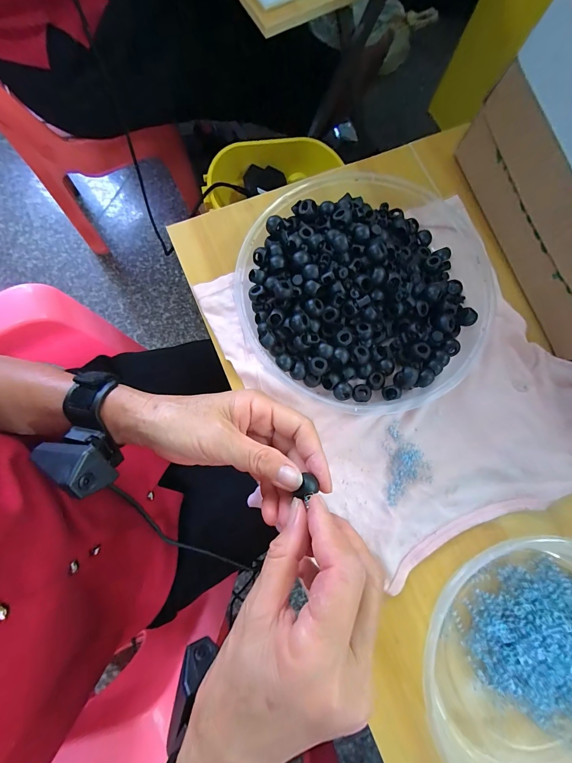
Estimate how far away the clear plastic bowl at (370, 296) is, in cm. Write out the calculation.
Edge pixels: (234, 291), (495, 291)
Physical size ≈ 25.3 cm
Size in the image = 495 - 234 = 261 px
Focal length ≈ 310 px
Distance from the camera = focal length * physical size / size in the image = 310 * 25.3 / 261 = 30.0 cm
